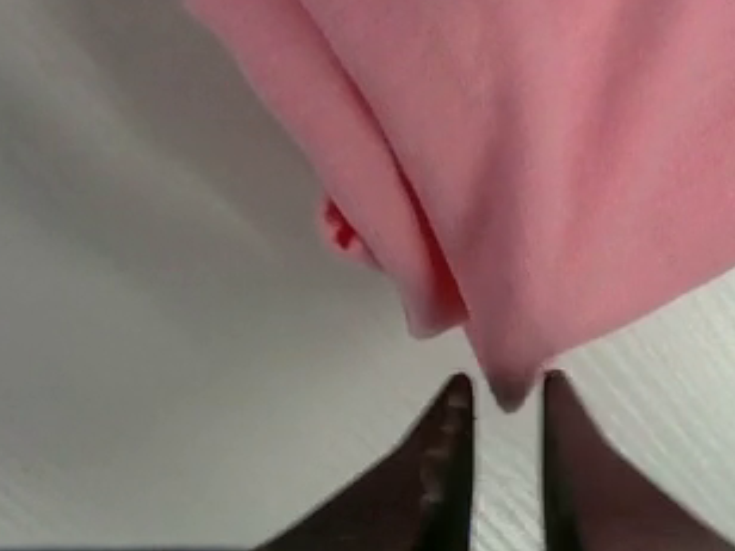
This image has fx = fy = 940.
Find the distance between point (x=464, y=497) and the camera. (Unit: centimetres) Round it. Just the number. 11
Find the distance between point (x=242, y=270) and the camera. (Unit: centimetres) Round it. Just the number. 17
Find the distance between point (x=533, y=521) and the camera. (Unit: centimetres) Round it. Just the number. 21
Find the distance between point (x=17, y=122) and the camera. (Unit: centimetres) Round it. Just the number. 15
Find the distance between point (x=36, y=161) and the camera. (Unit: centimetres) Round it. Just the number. 16
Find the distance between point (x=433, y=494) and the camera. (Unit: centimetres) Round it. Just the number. 10
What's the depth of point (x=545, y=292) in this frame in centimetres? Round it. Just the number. 14
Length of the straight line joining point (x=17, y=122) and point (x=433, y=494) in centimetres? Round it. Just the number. 9
